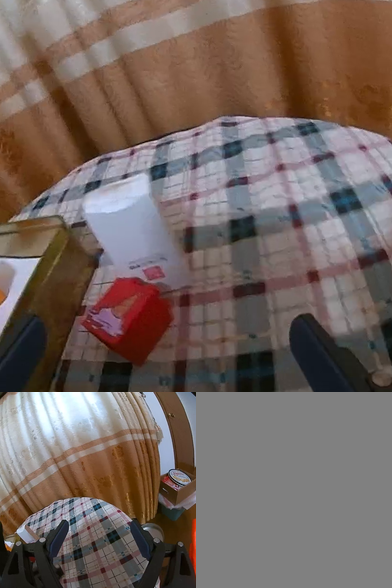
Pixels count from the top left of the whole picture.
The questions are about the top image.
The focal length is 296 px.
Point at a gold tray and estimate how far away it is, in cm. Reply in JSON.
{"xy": [50, 260], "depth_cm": 19.3}
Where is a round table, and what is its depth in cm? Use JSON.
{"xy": [344, 241], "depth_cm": 16.7}
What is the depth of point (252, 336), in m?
0.152
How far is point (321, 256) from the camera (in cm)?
16.8
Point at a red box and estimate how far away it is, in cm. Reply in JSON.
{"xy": [130, 320], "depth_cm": 15.2}
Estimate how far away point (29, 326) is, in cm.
8.8
